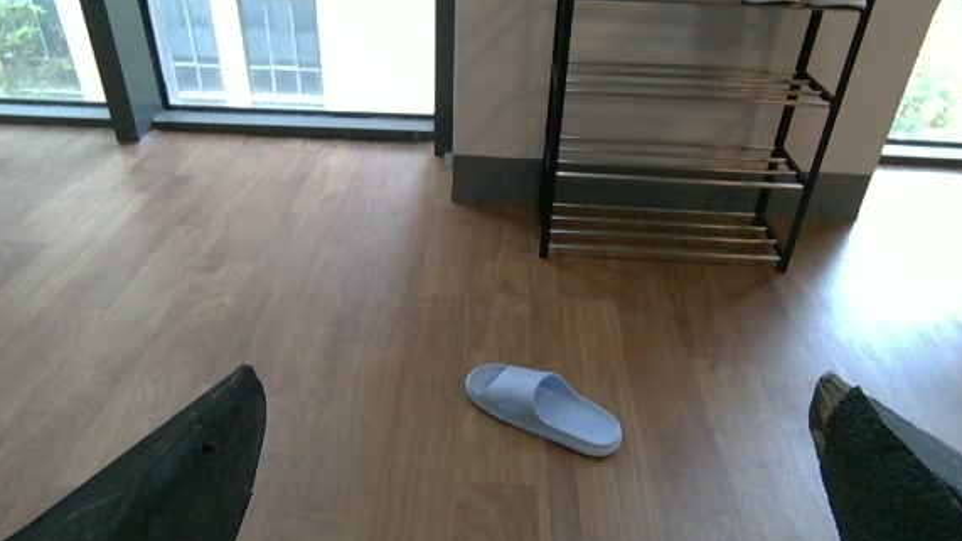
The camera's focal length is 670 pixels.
Input: The pale blue slipper at column 533, row 400: how long? Report lengths in cm.
Output: I'd put the pale blue slipper at column 533, row 400 at 20.6 centimeters.
Input: Tell me the width of the pale blue slipper at column 533, row 400 in the real world. Report lengths in cm.
Output: Close to 7.9 centimeters.
Input: Work out how far the black-framed shoe rack is from the camera's viewpoint. Report lengths in cm.
Output: The black-framed shoe rack sits about 129.2 centimeters away.
